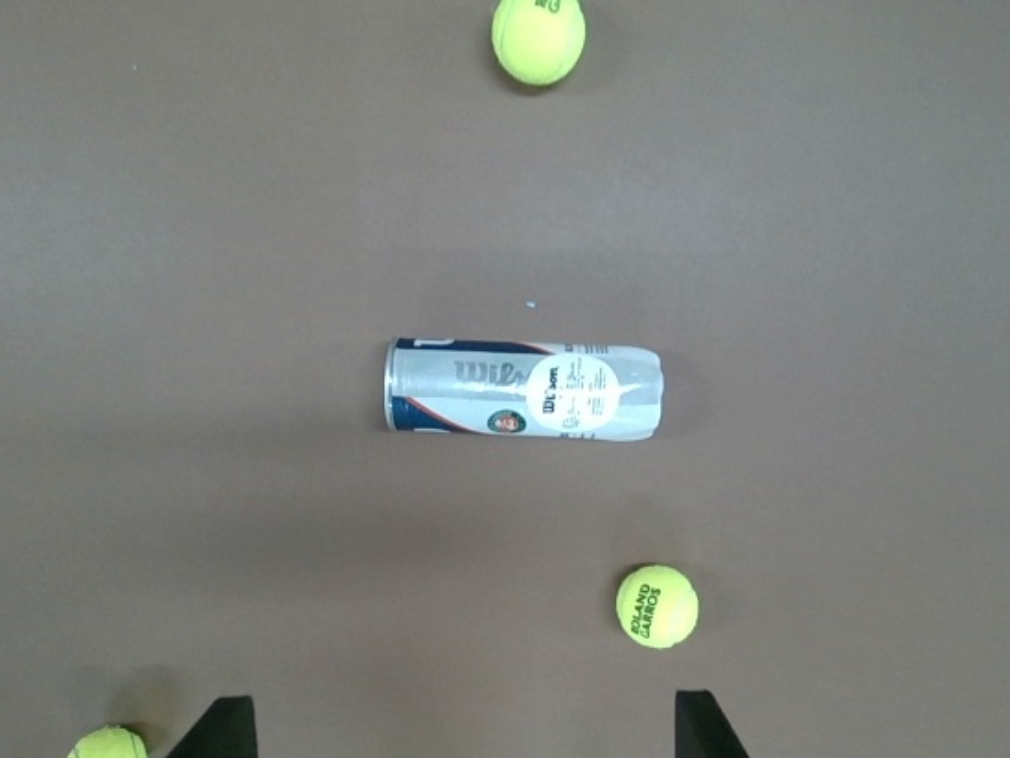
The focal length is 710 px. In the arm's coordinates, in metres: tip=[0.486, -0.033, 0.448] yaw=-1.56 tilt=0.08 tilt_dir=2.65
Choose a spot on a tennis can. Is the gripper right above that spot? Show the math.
Tennis can: at (482, 387)
Going straight down, the gripper lands at: (513, 429)
Error right in the image ≈ -0.023 m
Error up in the image ≈ 0.034 m
Image right, in the arm's axes = (cos(yaw), sin(yaw)) = (cos(-1.56), sin(-1.56)) = (0.011, -1.000)
Image up, in the arm's axes = (-sin(yaw), cos(yaw)) = (1.000, 0.011)
Move = error right · image right + error up · image up = -0.023 · (0.011, -1.000) + 0.034 · (1.000, 0.011) = (0.034, 0.023) m
New position = tip + move = (0.486, -0.033) + (0.034, 0.023) = (0.520, -0.010) m
Length of the move = √(0.034² + 0.023²) = 0.041 m
Lined up (within 0.02 m)? 0.041 ≥ 0.02, so no
